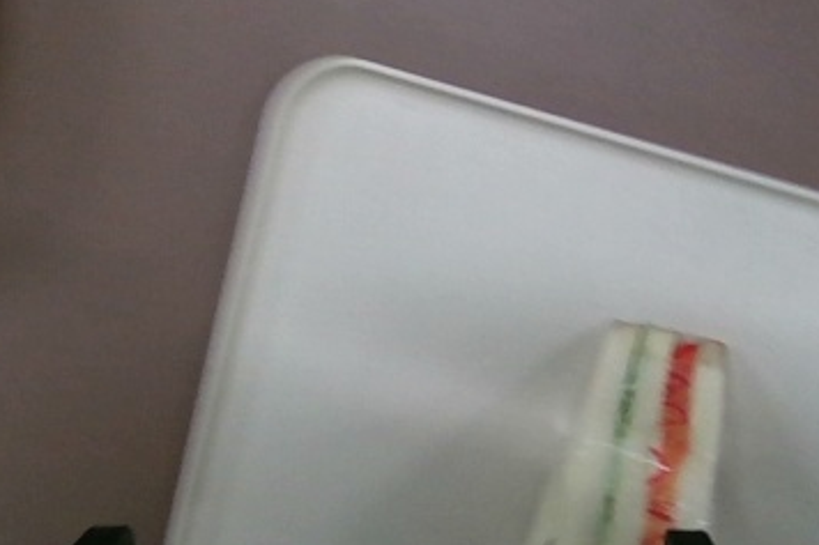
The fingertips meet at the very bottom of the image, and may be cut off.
remaining end effector advance to the sandwich at (622, 525) in metres?
Answer:
0.150 m
Estimate the left/right move needed to align the gripper with the cream tray at (401, 288). Use metres.
Answer:
0.017 m left
How far is the sandwich at (622, 525) displaced sideways from the gripper fingers in metres?
Answer:
0.067 m right
